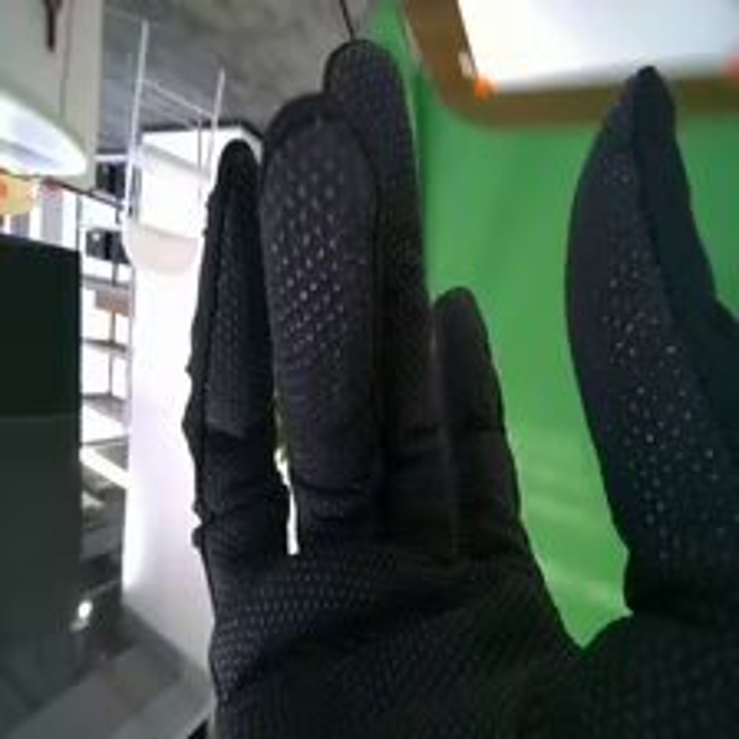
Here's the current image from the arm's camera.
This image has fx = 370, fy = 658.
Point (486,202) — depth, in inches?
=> About 45.3in.
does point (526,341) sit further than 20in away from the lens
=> Yes.
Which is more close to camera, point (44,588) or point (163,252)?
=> Point (44,588).
